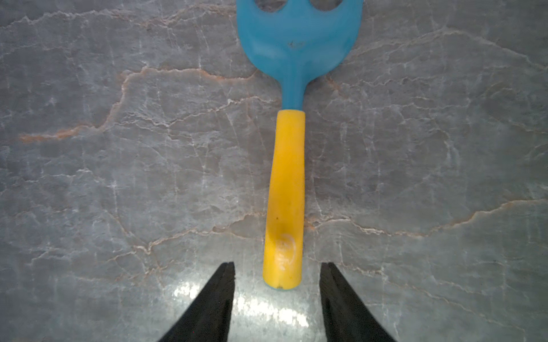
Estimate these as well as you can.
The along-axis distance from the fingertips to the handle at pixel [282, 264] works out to 1.4 centimeters.
